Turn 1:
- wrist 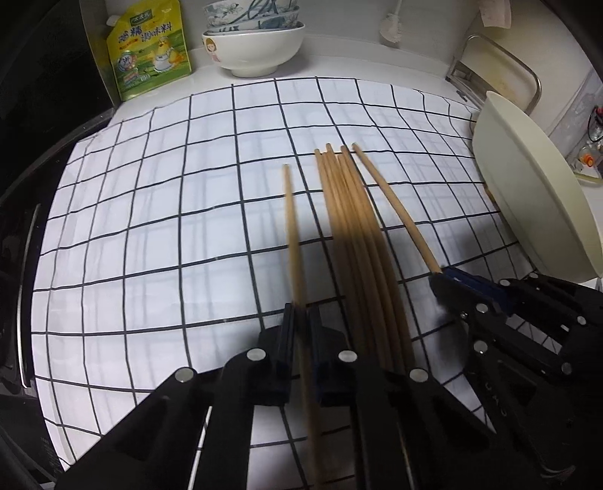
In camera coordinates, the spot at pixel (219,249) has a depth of one hundred forty-one millimetres.
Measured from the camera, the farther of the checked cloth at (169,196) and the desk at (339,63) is the desk.
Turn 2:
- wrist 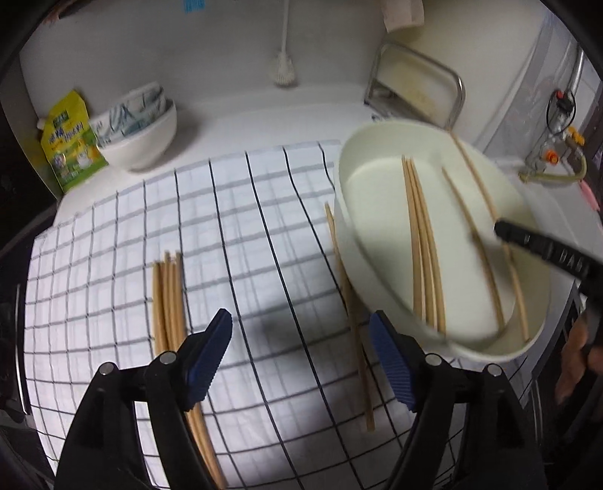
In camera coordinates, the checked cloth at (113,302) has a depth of one hundred eighty-four millimetres.
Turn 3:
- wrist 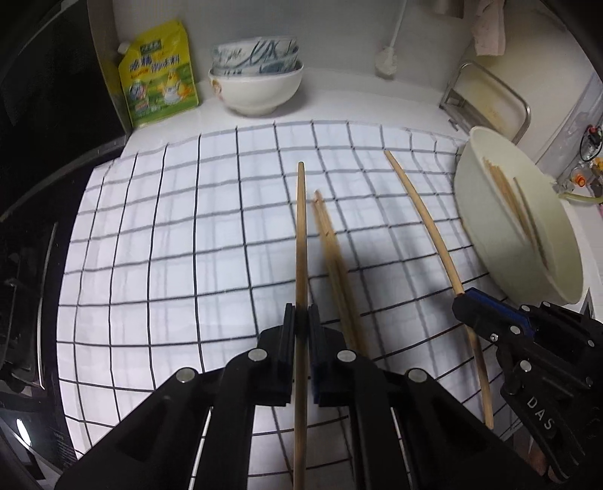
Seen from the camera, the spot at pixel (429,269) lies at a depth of two hundred four millimetres.
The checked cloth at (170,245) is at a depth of one hundred ninety-two millimetres.
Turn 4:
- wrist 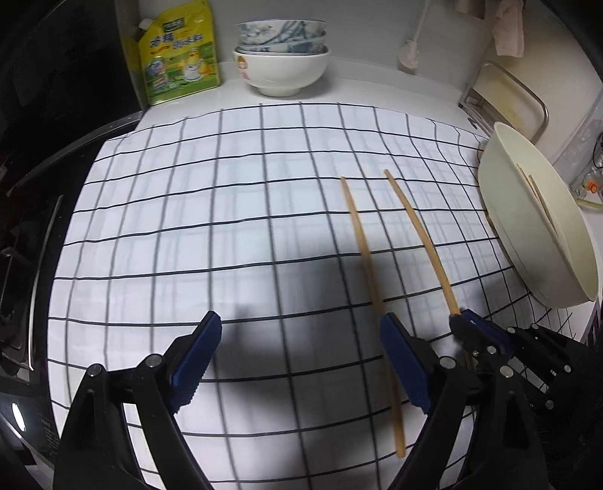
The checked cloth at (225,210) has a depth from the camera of one hundred eighty-one millimetres.
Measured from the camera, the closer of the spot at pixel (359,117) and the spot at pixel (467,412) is the spot at pixel (467,412).
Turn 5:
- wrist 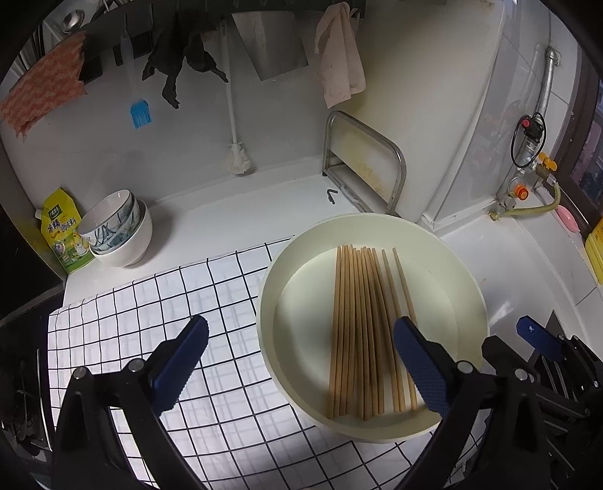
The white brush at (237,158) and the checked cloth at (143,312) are three hundred sixteen millimetres apart.
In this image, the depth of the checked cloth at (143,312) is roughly two hundred ninety-two millimetres.
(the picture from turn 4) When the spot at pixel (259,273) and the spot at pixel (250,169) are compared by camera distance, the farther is the spot at pixel (250,169).
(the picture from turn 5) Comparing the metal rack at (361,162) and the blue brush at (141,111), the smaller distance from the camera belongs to the blue brush.
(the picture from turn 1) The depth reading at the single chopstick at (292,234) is one hundred forty-nine millimetres.
